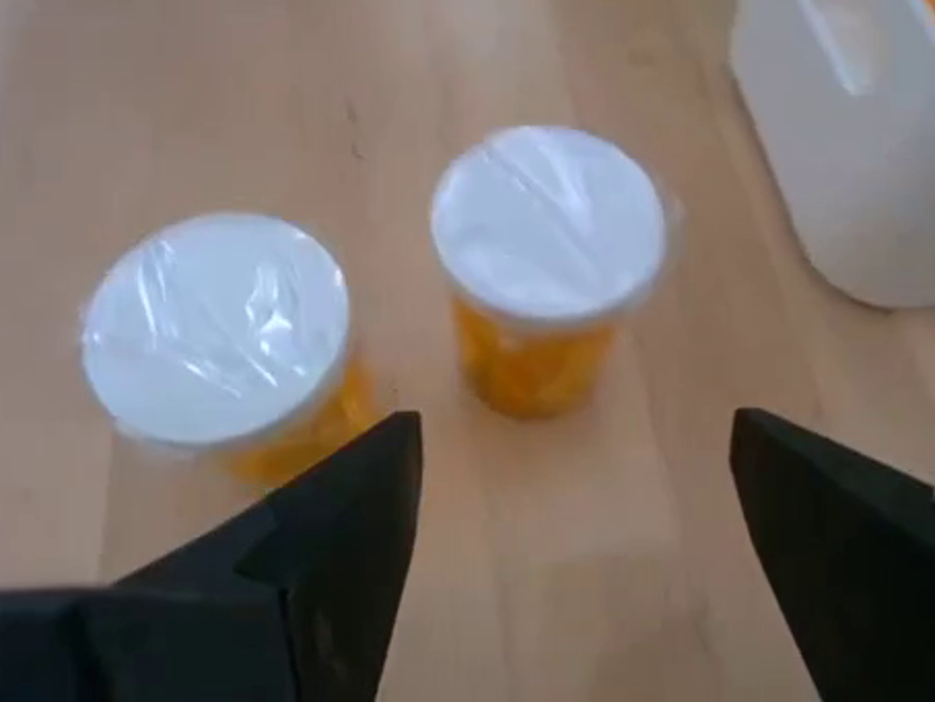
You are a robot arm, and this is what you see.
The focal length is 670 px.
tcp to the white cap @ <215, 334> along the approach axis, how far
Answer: 1.1 cm
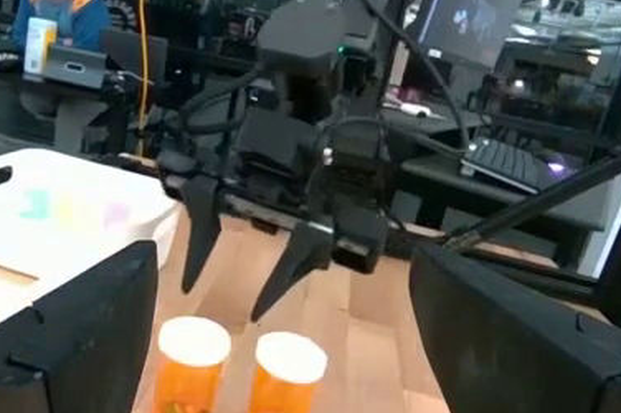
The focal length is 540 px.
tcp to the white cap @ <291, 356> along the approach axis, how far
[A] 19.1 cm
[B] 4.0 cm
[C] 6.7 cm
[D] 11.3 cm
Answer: A
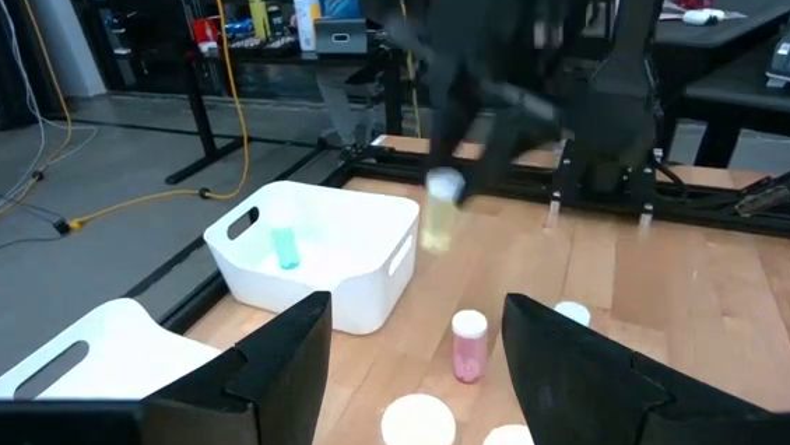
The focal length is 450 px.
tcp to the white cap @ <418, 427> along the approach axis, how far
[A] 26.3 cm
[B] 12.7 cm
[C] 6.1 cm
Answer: B
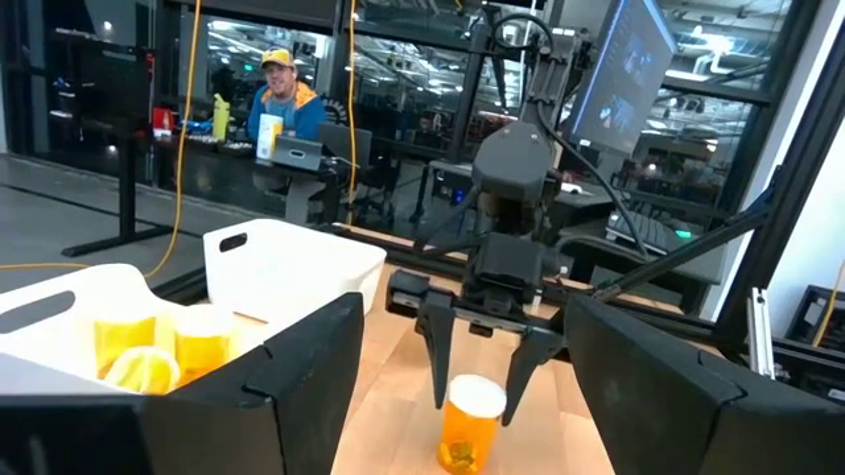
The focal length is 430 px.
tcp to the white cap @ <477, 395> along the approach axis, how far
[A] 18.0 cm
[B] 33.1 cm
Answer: A
